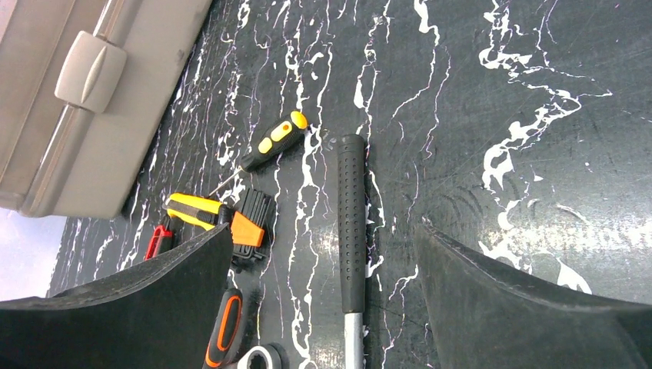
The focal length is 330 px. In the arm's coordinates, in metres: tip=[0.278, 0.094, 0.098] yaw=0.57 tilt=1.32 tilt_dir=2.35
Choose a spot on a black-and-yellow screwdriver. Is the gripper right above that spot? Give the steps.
Black-and-yellow screwdriver: at (284, 134)
Going straight down, the gripper lands at: (409, 255)
Gap right in the picture: about -0.093 m
Gap up in the picture: about 0.112 m
Picture right, in the arm's axes = (cos(yaw), sin(yaw)) = (cos(0.57), sin(0.57)) = (0.842, 0.540)
Picture up, in the arm's axes = (-sin(yaw), cos(yaw)) = (-0.540, 0.842)
Move = gap right * picture right + gap up * picture up = -0.093 * (0.842, 0.540) + 0.112 * (-0.540, 0.842) = (-0.139, 0.044) m
New position = tip + move = (0.278, 0.094) + (-0.139, 0.044) = (0.139, 0.138) m
Distance to move = sqrt((-0.139)^2 + 0.044^2) = 0.146 m
Lined up (within 0.02 m)? 0.146 >= 0.02, so no
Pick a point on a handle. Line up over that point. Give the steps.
Handle: at (351, 218)
Going straight down, the gripper lands at: (409, 255)
Gap right in the picture: about -0.034 m
Gap up in the picture: about 0.028 m
Picture right, in the arm's axes = (cos(yaw), sin(yaw)) = (cos(0.57), sin(0.57)) = (0.842, 0.540)
Picture up, in the arm's axes = (-sin(yaw), cos(yaw)) = (-0.540, 0.842)
Move = gap right * picture right + gap up * picture up = -0.034 * (0.842, 0.540) + 0.028 * (-0.540, 0.842) = (-0.044, 0.005) m
New position = tip + move = (0.278, 0.094) + (-0.044, 0.005) = (0.234, 0.099) m
Distance to move = sqrt((-0.044)^2 + 0.005^2) = 0.044 m
Lined up to begin with (within 0.02 m)? 0.044 >= 0.02, so no
